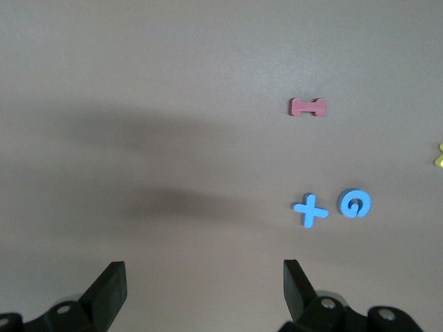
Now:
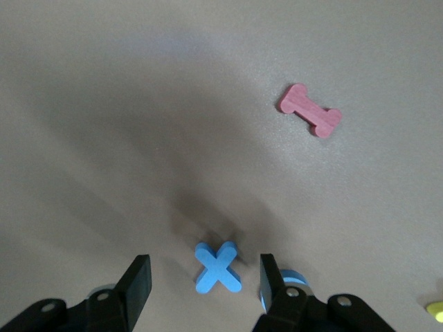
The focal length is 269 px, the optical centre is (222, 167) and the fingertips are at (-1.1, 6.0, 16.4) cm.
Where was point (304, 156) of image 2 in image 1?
[318, 128]
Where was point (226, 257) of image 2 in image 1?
[311, 201]
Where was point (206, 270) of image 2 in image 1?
[305, 214]
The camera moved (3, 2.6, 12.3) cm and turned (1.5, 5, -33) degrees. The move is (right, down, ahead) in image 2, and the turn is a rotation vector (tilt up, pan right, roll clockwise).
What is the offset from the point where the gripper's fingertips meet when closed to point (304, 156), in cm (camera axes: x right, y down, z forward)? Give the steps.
In image 1: (318, 128)
Lens distortion: small
Corrected for the turn = (318, 128) rotated by (-1.5, -5, 33) degrees = (297, 186)
Shift in y = 186 − 156 = 30 px
Pixels from centre = 186 − 167 = 19 px
Depth = (focal length × move down − pixels from centre × move ahead) ÷ shift = (269 × 2.6 − 19 × 12.3) ÷ 30 = (699.4 − 233.7) ÷ 30 = 465.7 ÷ 30 = 15.5 cm
Right of the camera = (x − centre x) × depth ÷ focal length = (304 − 222) × 15.5 ÷ 269 = 4.7 cm
Down from the camera = (y − centre y) × depth ÷ focal length = (156 − 167) × 15.5 ÷ 269 = -0.6 cm
Offset = (right, down, depth) − fingertips = (4.7, -0.6, 15.5) − (-1.1, 6.0, 16.4) = (5.8, -6.6, -0.9) cm
Is that point where the fingertips would close? no
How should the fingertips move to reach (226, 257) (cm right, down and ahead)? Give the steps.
In image 1: (311, 201)
Lens distortion: small
Corrected for the turn = (311, 201) rotated by (-1.5, -5, 33) degrees = (253, 243)
Shift in x = 253 − 226 = 27 px
Pixels from centre = 253 − 222 = 31 px
Depth = (focal length × move right − pixels from centre × move ahead) ÷ shift = (269 × 3 − 31 × 12.3) ÷ 27 = (807 − 381.3) ÷ 27 = 425.7 ÷ 27 = 15.8 cm
Right of the camera = (x − centre x) × depth ÷ focal length = (226 − 222) × 15.8 ÷ 269 = 0.2 cm
Down from the camera = (y − centre y) × depth ÷ focal length = (257 − 167) × 15.8 ÷ 269 = 5.3 cm
Offset = (right, down, depth) − fingertips = (0.2, 5.3, 15.8) − (-1.1, 6.0, 16.4) = (1.3, -0.7, -0.6) cm
Is that point where the fingertips would close? yes
